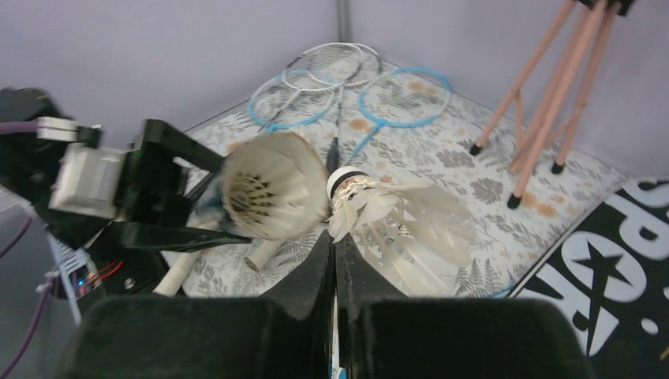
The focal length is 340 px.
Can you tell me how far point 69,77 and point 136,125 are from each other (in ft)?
0.518

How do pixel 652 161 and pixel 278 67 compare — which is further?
pixel 278 67

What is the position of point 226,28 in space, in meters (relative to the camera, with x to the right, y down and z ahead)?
(-0.259, -0.382, 0.786)

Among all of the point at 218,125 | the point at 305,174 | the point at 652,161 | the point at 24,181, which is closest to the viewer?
the point at 305,174

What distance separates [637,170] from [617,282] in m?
0.277

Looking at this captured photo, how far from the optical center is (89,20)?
61.6 cm

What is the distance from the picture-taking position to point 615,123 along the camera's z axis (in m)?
0.596

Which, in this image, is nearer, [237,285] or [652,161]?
[237,285]

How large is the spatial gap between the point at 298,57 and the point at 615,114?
2.379 ft

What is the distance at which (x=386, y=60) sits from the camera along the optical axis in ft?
3.033

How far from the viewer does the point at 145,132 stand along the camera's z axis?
0.989ft

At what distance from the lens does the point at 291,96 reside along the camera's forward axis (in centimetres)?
82.9

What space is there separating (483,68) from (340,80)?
0.336m

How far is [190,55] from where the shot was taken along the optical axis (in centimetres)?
77.0

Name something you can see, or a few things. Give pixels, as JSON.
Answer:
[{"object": "shuttlecock", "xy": [394, 222]}]

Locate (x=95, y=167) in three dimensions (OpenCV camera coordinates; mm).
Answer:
(-178, -19, 249)

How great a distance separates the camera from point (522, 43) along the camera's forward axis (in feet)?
2.125

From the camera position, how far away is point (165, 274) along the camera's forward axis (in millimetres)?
528
